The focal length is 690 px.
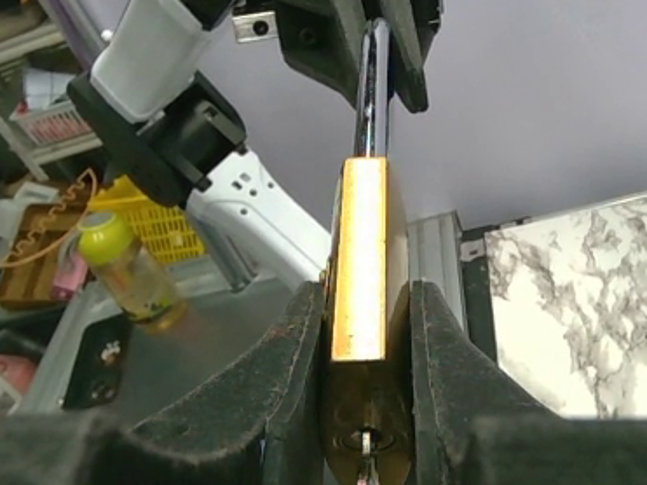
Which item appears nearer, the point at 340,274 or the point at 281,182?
the point at 340,274

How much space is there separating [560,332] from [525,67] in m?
0.290

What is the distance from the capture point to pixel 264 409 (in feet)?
0.275

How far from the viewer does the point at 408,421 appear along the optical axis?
11.1cm

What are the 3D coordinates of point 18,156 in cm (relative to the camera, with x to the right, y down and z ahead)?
(-114.5, -33.0, 271.2)

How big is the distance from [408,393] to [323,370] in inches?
0.60

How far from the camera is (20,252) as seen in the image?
7.330 feet

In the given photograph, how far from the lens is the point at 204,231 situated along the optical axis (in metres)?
0.868

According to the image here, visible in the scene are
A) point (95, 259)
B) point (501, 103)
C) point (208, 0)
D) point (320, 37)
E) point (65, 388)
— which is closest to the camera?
point (320, 37)

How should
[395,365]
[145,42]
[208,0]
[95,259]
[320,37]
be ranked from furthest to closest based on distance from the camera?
[95,259] > [145,42] > [208,0] > [320,37] > [395,365]

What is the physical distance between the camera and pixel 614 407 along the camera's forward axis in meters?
0.608

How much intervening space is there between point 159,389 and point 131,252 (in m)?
0.169

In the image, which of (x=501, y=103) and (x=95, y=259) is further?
(x=95, y=259)

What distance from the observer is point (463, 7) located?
2.266ft

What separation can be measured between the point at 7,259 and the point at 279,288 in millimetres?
1631

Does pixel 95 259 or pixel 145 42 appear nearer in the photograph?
pixel 145 42

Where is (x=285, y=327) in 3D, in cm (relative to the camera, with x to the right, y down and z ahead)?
(-0.6, 1.4, 11.7)

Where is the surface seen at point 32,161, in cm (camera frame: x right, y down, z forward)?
(-101.3, -28.8, 251.1)

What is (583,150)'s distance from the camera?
0.795m

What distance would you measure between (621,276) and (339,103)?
0.367m

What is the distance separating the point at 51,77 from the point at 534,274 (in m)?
2.052

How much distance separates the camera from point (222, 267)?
0.915 m

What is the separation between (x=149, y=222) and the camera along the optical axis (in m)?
1.956
